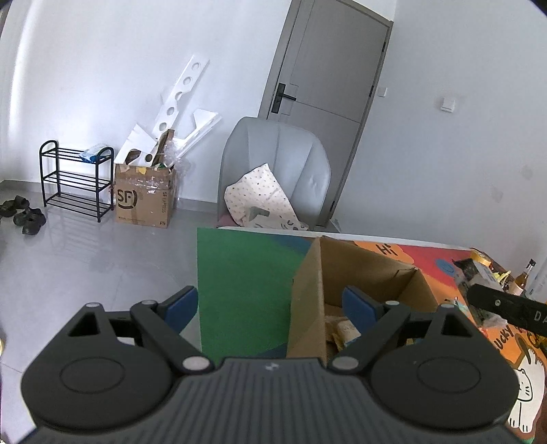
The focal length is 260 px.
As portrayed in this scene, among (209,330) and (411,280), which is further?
(411,280)

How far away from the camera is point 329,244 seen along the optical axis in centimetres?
32.0

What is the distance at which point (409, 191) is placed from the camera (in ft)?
4.88

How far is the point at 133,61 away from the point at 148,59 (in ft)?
0.37

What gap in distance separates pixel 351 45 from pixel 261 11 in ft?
2.55

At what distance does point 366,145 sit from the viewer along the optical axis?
1958 millimetres

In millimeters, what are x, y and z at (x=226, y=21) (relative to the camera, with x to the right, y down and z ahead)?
(-319, -1485, 1354)

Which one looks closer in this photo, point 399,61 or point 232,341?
point 232,341

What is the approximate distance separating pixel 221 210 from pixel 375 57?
1.90m

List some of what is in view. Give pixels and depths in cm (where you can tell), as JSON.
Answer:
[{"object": "grey chair", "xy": [273, 171], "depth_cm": 112.8}, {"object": "taped-up box", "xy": [145, 195], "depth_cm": 156.2}, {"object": "cardboard box", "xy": [307, 300]}, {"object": "black rack", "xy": [77, 179], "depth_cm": 162.4}]

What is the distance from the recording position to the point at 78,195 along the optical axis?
166.7cm

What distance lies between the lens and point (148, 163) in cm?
156.1

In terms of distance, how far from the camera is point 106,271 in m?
1.21

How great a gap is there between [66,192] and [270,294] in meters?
2.23

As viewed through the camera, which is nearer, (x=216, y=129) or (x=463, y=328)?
(x=463, y=328)

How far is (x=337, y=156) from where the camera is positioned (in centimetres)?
211.8

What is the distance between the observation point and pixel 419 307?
0.915ft

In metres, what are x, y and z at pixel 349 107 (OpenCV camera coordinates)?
(0.659, -1.027, 1.902)
